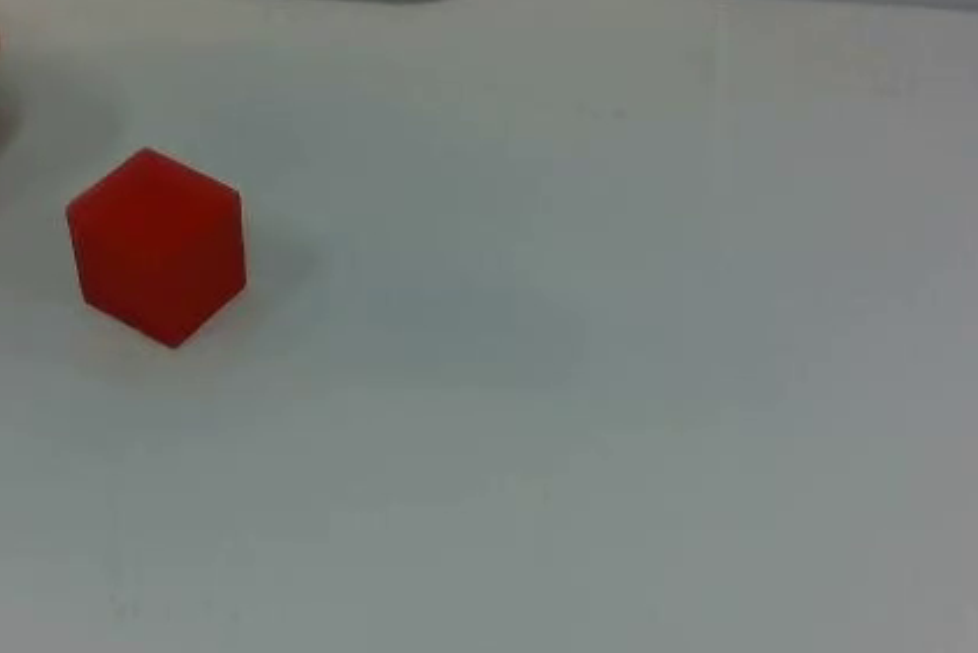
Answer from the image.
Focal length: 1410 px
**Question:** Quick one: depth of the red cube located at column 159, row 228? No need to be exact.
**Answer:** around 0.53 m

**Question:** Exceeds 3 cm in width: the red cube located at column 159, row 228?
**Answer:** yes

